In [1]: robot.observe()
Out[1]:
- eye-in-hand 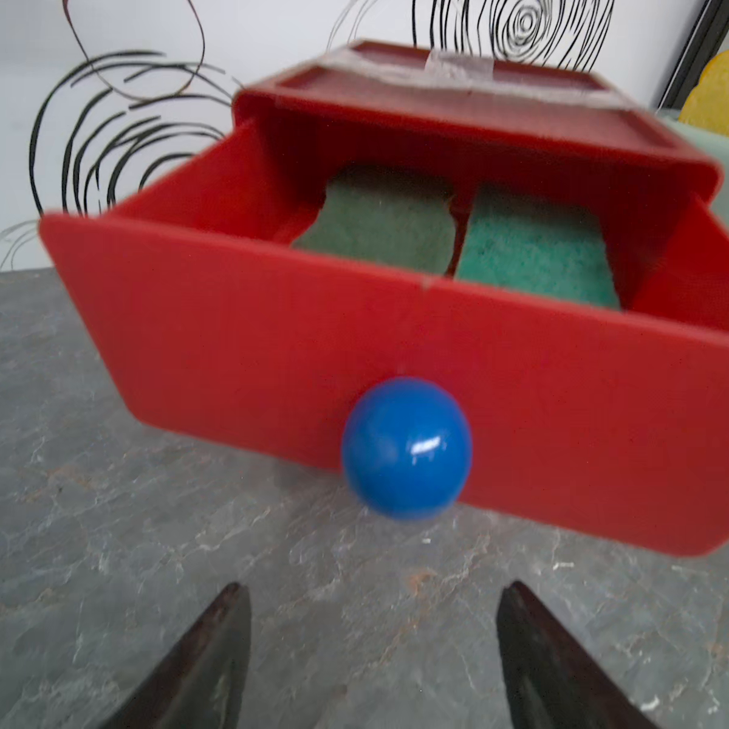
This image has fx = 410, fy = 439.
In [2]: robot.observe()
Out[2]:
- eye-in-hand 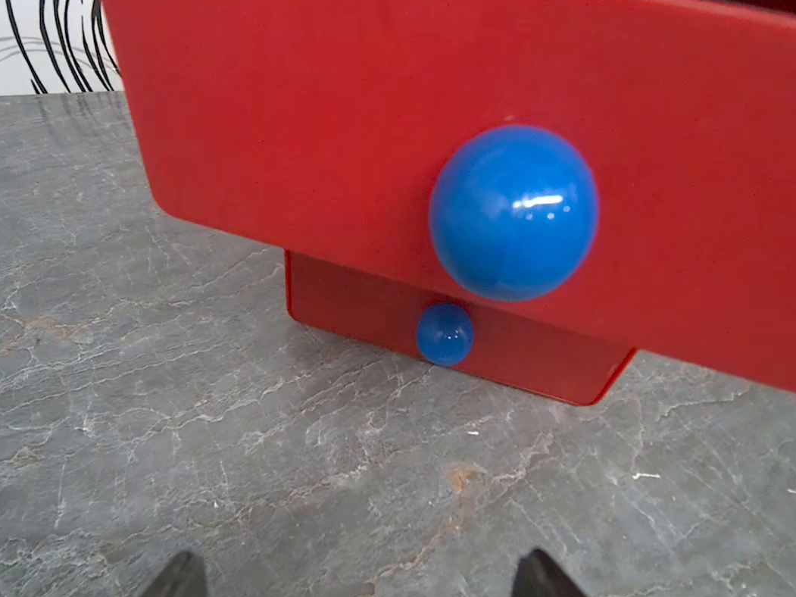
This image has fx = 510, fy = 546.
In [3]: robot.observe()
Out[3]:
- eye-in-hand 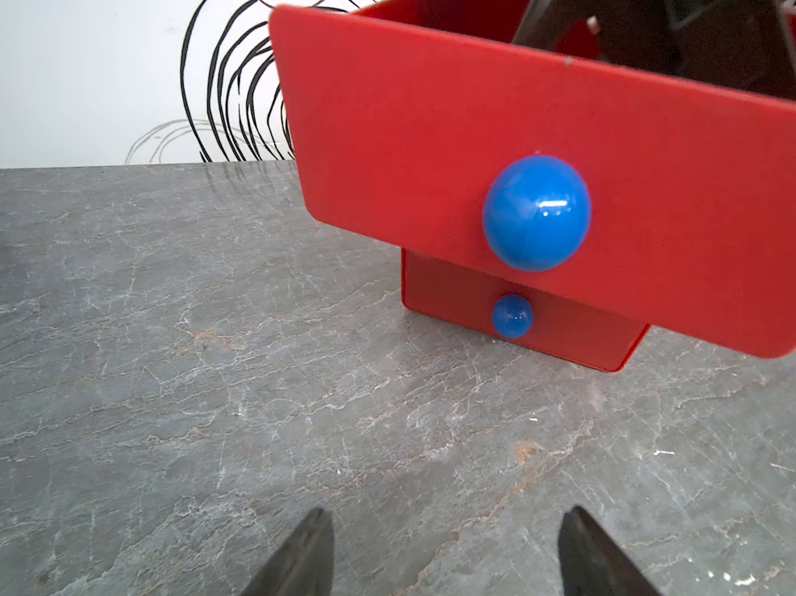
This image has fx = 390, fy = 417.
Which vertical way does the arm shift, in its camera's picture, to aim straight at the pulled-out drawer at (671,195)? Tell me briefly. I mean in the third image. Camera frame says up.
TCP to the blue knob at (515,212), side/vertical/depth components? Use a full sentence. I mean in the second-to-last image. Move 2.7 centimeters to the right, 5.9 centimeters up and 2.0 centimeters forward.
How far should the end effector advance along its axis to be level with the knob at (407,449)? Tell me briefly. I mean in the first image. Around 0.7 centimeters to go.
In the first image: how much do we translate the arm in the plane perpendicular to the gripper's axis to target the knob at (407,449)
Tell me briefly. That's 0.7 centimeters to the right and 3.5 centimeters up.
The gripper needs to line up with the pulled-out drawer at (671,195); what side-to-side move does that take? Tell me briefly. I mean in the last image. Something like 6.2 centimeters to the right.
